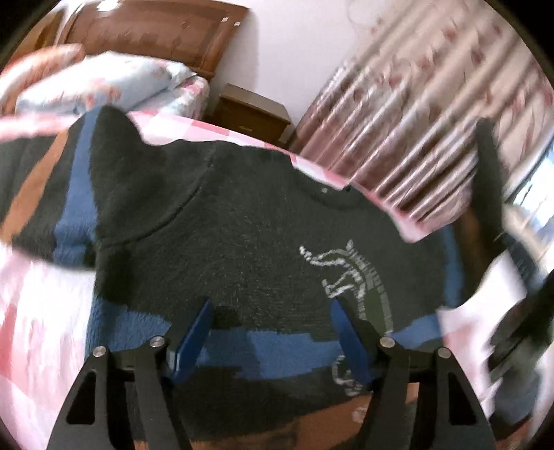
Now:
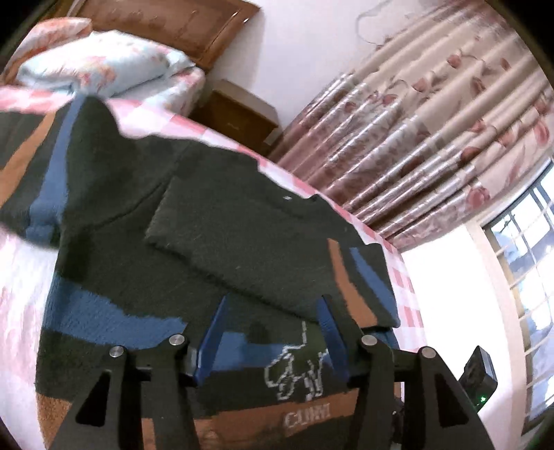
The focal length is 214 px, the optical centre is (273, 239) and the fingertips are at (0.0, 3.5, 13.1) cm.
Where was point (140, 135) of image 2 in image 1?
[166, 142]
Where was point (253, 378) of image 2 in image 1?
[323, 377]
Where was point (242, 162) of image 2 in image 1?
[275, 159]
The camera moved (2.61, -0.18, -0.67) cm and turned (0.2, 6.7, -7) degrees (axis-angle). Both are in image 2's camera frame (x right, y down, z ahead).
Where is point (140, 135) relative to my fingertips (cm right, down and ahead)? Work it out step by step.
Same point in image 1: (166, 142)
Lens distortion: too large to triangulate
Estimated depth ~ 21.1 cm
Right of the camera ~ -17.0 cm
Down from the camera ~ -13.3 cm
Offset = (right, down, depth) - fingertips = (-17.0, -13.3, 21.1) - (0.0, 3.5, 13.1) = (-17.0, -16.8, 8.0) cm
If I closed now, would that point be between the fingertips? no
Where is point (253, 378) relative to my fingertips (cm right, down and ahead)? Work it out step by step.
Same point in image 1: (323, 377)
Lens distortion: too large to triangulate
Estimated depth ~ 14.9 cm
Right of the camera ~ -1.6 cm
Down from the camera ~ 11.4 cm
Offset = (right, down, depth) - fingertips = (-1.6, 11.4, 14.9) - (0.0, 3.5, 13.1) = (-1.6, 7.9, 1.8) cm
If I closed now, would that point be between the fingertips? no
